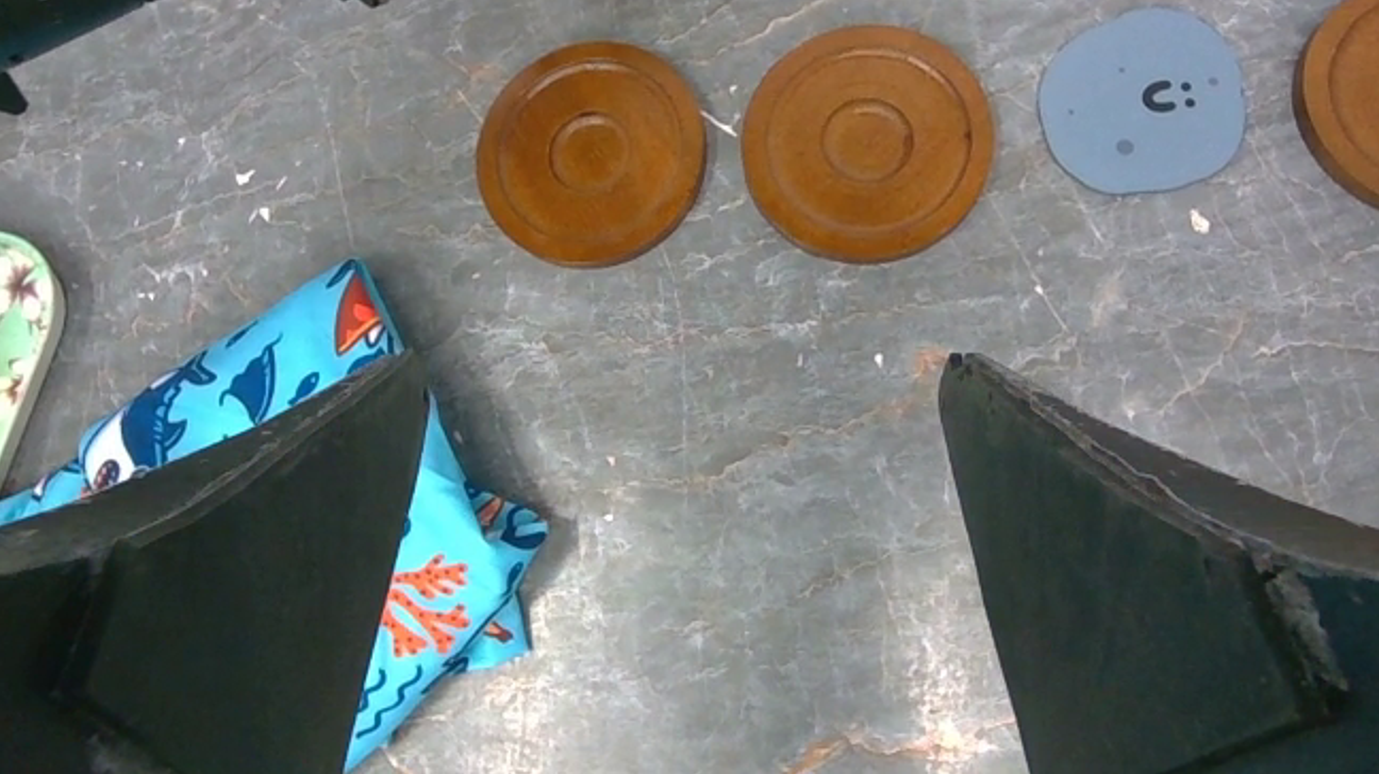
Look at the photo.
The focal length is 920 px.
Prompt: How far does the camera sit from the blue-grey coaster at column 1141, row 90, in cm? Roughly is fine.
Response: 39 cm.

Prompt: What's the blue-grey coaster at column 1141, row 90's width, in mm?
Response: 84 mm.

